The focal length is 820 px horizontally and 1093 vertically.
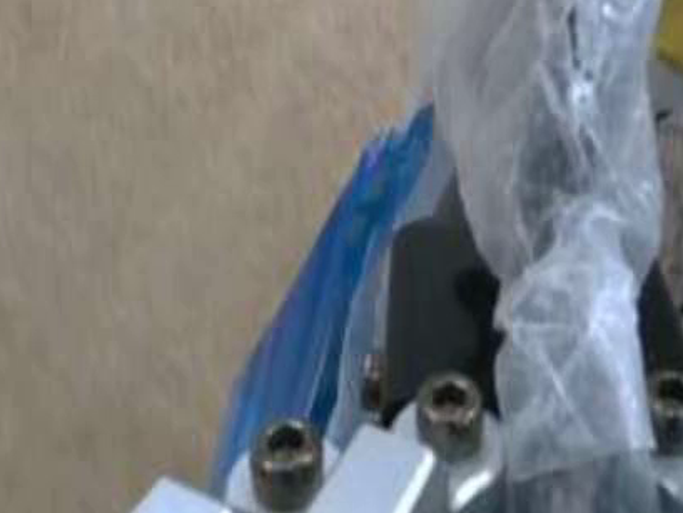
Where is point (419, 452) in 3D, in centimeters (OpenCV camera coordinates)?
(0.9, 1.6, 8.8)

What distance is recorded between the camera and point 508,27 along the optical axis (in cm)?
11.0

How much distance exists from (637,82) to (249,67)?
38.1 cm

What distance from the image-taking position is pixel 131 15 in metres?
0.46

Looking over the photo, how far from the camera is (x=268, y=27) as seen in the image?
476 millimetres

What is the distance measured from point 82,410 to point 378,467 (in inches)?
13.43

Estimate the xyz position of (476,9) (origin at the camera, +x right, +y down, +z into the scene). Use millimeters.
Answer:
(21, -28, 119)

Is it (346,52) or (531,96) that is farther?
(346,52)

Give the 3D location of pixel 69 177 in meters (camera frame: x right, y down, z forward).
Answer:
(-0.137, -0.031, 0.432)

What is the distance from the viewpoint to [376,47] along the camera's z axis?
1.594ft

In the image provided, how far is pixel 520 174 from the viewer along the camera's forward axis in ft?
0.34

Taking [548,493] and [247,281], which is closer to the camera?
[548,493]

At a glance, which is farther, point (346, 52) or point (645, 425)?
point (346, 52)

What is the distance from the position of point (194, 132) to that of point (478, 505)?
37.6 cm

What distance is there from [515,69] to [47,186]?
1.194ft

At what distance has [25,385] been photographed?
1.316ft

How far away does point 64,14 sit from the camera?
0.46m

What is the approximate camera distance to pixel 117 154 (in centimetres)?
44.1

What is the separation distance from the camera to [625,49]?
0.10 metres

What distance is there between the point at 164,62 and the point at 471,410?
0.39 meters

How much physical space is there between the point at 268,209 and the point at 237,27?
0.09 m
